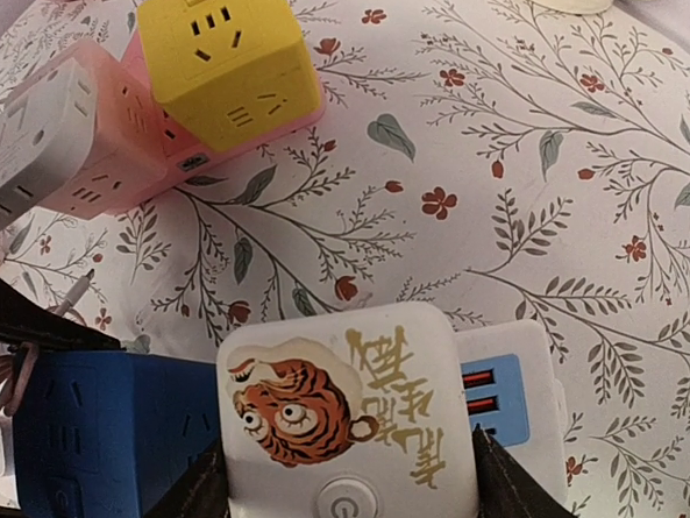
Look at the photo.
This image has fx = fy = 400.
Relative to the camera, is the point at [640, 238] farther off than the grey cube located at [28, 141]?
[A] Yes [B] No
A

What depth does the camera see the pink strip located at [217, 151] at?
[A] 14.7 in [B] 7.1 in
B

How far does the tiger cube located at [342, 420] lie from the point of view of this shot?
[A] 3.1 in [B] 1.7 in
A

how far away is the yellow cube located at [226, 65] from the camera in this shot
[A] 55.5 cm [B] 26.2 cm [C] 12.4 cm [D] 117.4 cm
C

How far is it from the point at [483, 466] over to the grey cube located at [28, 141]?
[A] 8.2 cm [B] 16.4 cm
B

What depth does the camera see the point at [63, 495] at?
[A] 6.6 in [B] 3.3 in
B

